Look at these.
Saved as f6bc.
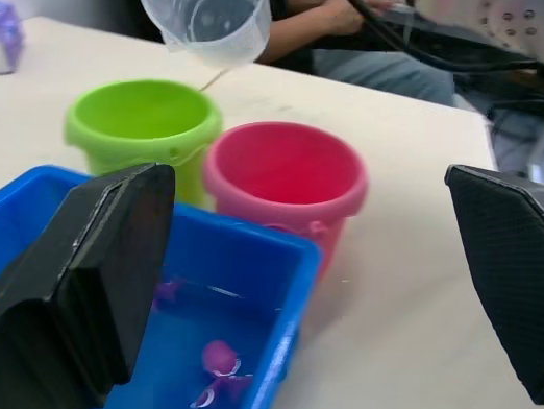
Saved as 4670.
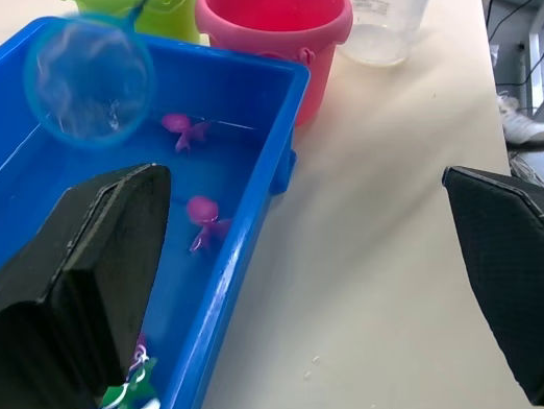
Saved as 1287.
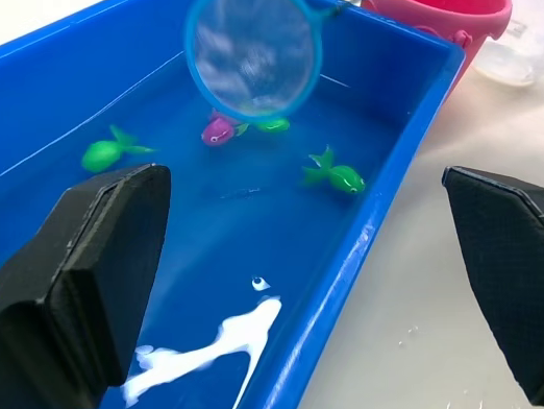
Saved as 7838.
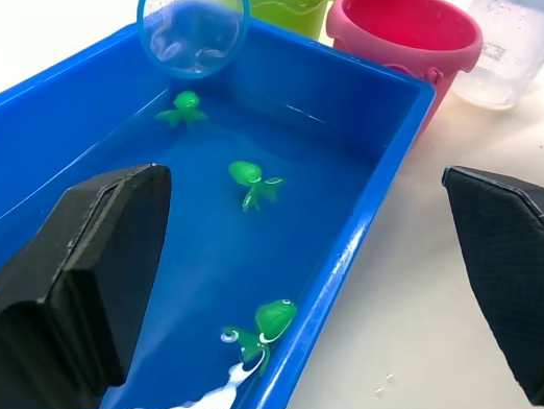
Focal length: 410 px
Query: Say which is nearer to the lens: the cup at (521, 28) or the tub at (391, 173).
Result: the tub
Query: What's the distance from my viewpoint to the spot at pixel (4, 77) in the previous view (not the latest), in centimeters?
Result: ~20.1 cm
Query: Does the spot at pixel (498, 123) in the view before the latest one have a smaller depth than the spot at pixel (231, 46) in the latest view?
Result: nope
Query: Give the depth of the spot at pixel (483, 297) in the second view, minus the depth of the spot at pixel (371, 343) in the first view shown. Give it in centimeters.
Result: -19.8 cm
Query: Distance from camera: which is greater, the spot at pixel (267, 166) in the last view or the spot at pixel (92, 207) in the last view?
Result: the spot at pixel (267, 166) in the last view
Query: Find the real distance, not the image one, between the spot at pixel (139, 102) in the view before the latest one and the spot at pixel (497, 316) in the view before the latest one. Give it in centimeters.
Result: ~25.9 cm
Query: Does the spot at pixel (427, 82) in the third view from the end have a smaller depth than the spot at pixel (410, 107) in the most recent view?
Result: nope
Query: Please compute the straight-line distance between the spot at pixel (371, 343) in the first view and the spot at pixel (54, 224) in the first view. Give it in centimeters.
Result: ~25.7 cm
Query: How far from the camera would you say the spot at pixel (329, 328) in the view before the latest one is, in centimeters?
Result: ~13.9 cm
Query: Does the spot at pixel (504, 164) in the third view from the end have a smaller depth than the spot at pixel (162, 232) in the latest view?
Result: nope
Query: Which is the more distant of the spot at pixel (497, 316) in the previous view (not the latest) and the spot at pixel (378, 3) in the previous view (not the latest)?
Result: the spot at pixel (378, 3) in the previous view (not the latest)
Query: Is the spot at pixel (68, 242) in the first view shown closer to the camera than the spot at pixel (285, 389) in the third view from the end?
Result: yep
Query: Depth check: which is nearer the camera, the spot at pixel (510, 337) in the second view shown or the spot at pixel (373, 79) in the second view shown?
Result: the spot at pixel (510, 337) in the second view shown
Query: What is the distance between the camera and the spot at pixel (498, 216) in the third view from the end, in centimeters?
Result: ~7.7 cm
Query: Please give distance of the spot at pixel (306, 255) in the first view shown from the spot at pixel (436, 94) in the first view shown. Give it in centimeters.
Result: ~73.3 cm
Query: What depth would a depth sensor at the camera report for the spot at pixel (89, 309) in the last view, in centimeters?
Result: ~6.1 cm
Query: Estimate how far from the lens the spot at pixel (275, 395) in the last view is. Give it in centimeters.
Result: ~13.5 cm
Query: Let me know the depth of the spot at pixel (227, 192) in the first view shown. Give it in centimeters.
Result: ~26.4 cm
